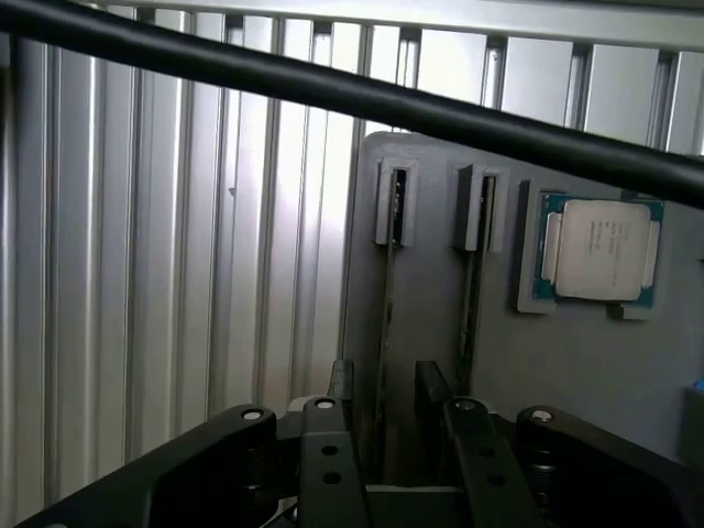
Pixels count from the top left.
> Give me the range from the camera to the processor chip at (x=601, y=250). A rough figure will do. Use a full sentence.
The estimated depth of the processor chip at (x=601, y=250) from the camera is 0.18 metres.
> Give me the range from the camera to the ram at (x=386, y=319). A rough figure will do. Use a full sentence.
The estimated depth of the ram at (x=386, y=319) from the camera is 0.19 metres.
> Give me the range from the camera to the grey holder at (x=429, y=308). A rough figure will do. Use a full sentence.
The estimated depth of the grey holder at (x=429, y=308) from the camera is 0.20 metres.
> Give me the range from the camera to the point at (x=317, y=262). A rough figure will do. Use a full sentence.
The estimated depth of the point at (x=317, y=262) from the camera is 0.20 metres.
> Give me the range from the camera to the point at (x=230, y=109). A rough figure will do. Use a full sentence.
The estimated depth of the point at (x=230, y=109) from the camera is 0.20 metres.
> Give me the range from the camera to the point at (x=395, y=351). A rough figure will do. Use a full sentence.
The estimated depth of the point at (x=395, y=351) from the camera is 0.20 metres.
